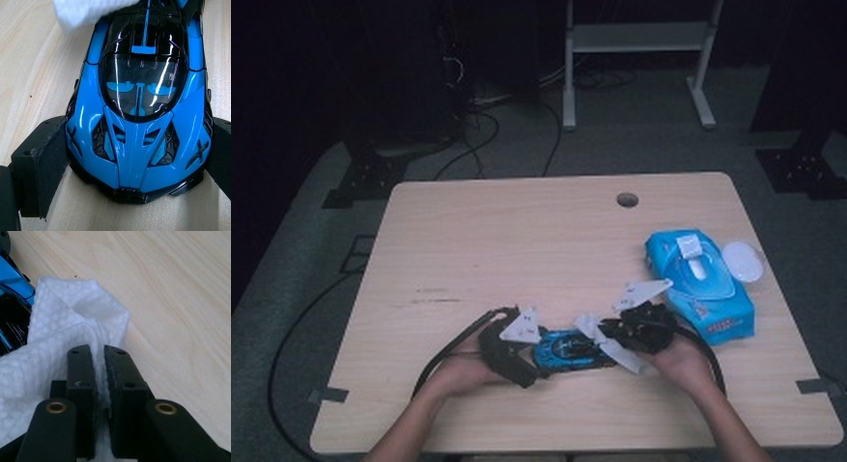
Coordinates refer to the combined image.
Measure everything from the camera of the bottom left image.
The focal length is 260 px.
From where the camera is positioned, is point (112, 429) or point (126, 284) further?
point (126, 284)

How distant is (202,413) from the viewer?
145 millimetres

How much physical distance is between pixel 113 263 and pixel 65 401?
13.9 centimetres

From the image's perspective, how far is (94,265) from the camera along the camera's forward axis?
18.0 centimetres

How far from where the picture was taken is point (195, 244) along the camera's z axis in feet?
0.68

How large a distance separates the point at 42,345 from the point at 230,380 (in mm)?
115

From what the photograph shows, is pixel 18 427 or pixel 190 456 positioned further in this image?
pixel 18 427

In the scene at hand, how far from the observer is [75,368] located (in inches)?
3.07

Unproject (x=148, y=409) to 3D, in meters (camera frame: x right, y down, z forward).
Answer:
(0.008, 0.016, 0.069)

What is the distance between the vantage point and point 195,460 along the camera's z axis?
0.05 m

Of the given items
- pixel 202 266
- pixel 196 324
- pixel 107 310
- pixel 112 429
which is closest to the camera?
pixel 112 429

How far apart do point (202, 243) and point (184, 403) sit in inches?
5.08

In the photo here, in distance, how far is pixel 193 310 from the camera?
17.7 cm

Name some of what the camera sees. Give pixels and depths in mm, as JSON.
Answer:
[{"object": "white wipe", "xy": [57, 353], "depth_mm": 91}]

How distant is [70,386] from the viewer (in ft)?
0.23

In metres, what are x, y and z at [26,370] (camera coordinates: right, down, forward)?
(-0.031, 0.008, 0.086)

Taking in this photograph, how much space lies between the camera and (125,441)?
0.239 feet

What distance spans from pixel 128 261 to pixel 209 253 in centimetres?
6.3
